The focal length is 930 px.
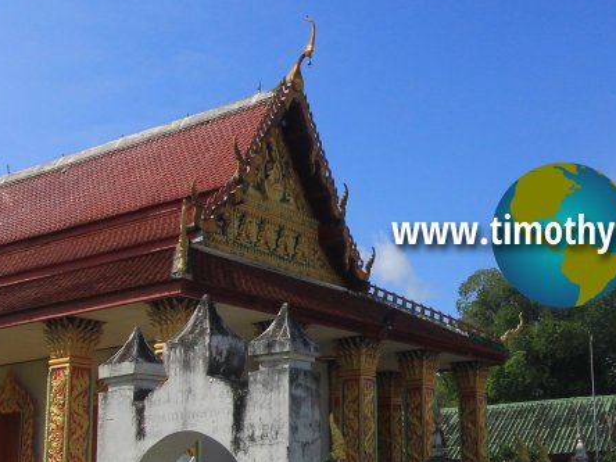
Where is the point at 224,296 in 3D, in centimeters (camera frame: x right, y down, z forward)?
(-108, 88, 1259)

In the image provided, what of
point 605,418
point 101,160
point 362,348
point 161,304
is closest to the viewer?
point 161,304

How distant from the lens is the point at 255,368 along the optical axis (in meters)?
6.38

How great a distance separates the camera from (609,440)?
2978 cm

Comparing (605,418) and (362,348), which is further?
(605,418)

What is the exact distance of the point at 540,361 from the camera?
132 ft

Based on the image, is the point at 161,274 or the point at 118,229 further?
the point at 118,229

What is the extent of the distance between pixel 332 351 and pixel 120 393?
8973 millimetres

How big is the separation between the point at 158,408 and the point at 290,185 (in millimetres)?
9799

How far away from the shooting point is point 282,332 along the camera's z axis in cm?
633

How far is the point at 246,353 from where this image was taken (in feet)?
21.9

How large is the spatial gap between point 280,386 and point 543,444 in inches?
1039

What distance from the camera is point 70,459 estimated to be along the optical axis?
1274cm

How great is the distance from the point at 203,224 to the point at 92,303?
1.97 metres

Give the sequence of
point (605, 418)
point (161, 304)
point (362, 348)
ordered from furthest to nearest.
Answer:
1. point (605, 418)
2. point (362, 348)
3. point (161, 304)

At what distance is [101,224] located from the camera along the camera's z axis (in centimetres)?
1673

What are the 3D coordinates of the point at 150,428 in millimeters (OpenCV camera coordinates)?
(-1121, 1437, 6898)

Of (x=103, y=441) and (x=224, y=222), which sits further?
(x=224, y=222)

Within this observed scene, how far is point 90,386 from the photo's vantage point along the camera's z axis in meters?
13.4

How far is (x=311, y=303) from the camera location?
45.1 feet

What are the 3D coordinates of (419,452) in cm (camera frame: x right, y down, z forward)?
(201, 400, 1644)

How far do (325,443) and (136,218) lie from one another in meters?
4.93

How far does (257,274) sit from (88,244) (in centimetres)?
344
